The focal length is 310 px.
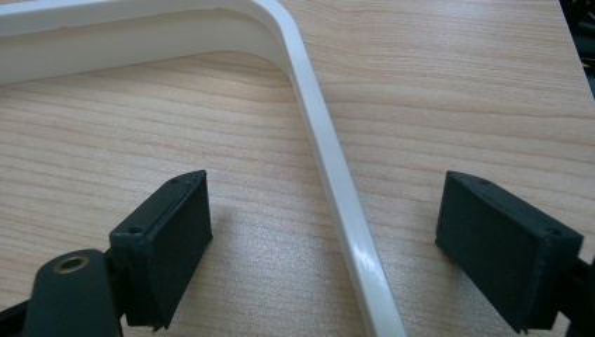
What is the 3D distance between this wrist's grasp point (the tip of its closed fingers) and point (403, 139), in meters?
0.039

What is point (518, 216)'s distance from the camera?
0.062 metres

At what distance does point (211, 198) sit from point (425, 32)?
0.429ft

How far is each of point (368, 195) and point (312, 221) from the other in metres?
0.023

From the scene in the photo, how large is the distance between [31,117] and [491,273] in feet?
0.574

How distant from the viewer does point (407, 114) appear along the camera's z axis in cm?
12.8

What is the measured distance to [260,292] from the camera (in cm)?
9.5

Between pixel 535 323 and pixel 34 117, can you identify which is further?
pixel 34 117

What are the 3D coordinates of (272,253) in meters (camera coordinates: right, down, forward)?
(-0.008, 0.028, 0.101)

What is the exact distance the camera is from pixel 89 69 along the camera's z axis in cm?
14.0

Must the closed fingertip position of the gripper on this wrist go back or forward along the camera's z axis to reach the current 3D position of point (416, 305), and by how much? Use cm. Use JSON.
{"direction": "back", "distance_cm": 1.9}

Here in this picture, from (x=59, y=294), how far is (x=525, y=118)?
16.0 centimetres

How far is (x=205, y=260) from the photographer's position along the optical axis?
3.93 inches

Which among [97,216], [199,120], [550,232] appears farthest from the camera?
[199,120]

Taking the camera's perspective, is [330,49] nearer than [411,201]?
No

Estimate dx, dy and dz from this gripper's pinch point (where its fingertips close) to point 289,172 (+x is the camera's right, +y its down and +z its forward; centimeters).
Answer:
(-1.1, -0.5, 0.3)

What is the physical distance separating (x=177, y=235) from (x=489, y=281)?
7.2 centimetres

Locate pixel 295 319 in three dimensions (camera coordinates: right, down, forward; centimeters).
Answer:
(0.0, 4.6, 9.1)

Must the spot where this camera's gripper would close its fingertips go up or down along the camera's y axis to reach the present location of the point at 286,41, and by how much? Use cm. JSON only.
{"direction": "up", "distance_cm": 4.9}

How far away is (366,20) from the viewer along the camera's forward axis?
0.516 feet

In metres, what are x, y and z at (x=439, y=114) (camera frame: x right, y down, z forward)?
(0.060, -0.023, 0.127)

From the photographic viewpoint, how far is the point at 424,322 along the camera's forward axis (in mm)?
91

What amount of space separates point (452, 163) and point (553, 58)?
0.273 feet

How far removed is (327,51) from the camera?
14.6cm

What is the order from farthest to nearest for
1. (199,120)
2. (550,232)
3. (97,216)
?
(199,120) > (97,216) > (550,232)

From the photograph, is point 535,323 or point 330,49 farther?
point 330,49

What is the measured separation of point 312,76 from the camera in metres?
0.093
